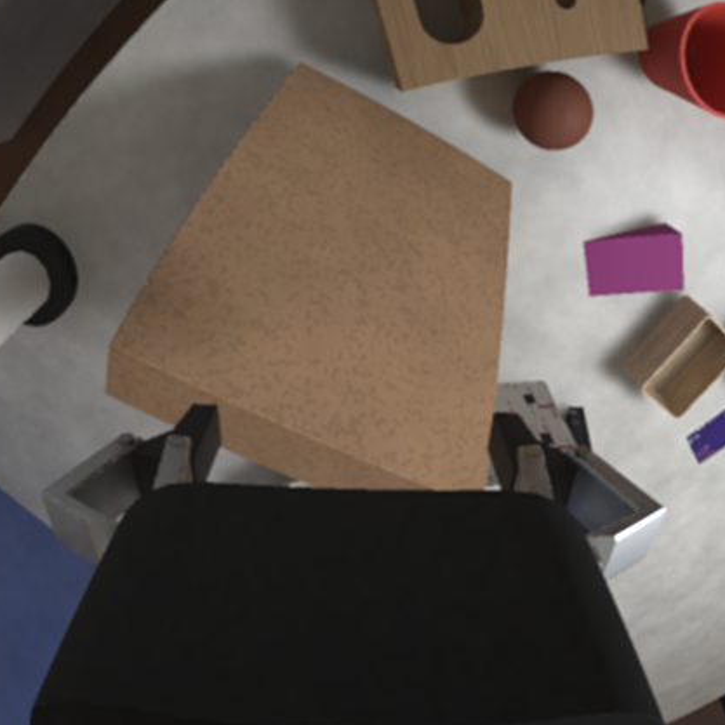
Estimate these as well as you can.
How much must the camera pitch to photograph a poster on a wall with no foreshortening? 60 deg
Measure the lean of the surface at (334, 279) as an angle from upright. 28 deg
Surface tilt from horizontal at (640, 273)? 20 deg
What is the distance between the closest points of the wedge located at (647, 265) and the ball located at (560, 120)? 89 mm
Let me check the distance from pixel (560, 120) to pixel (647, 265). 156 mm
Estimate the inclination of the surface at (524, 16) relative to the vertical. 90 deg
